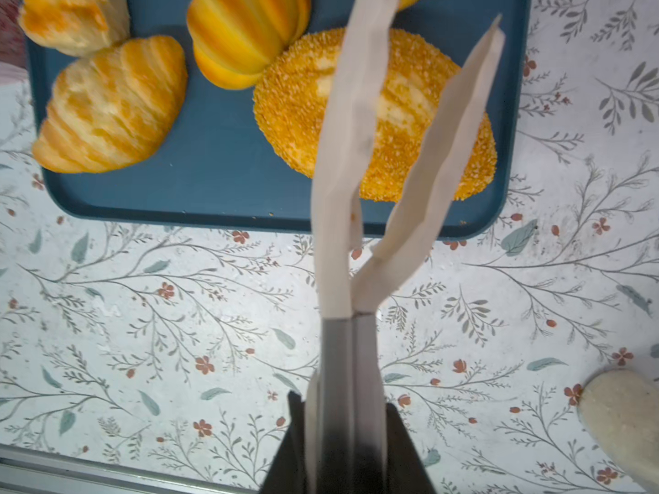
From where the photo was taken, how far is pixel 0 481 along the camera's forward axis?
360 millimetres

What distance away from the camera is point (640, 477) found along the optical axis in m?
0.188

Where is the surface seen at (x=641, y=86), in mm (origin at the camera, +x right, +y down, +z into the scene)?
(223, -107, 204)

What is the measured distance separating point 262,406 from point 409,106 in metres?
0.271

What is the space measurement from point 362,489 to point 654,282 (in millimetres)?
292

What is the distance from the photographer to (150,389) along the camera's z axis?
1.020 feet

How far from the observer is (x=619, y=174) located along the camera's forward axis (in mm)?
214

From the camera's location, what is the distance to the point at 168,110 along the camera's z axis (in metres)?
0.240

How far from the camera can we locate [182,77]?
0.782 feet

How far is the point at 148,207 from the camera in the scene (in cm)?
27.7

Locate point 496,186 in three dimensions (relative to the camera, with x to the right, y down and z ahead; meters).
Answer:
(0.127, -0.042, 0.223)

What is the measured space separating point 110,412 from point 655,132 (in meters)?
0.526

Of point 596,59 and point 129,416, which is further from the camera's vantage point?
point 129,416

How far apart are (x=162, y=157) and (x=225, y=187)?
5.9cm

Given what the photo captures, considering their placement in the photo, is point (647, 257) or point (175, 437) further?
point (175, 437)

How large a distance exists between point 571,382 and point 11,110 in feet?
1.745

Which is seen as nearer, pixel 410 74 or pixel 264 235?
pixel 410 74

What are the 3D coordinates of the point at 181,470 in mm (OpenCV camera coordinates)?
(-149, 213, 320)

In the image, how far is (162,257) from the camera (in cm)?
28.6

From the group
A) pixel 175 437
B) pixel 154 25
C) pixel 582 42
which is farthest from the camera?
pixel 175 437

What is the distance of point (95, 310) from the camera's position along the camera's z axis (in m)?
0.307

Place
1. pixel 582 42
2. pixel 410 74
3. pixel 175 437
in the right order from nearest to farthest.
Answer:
pixel 410 74
pixel 582 42
pixel 175 437

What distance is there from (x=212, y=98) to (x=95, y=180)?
0.129m
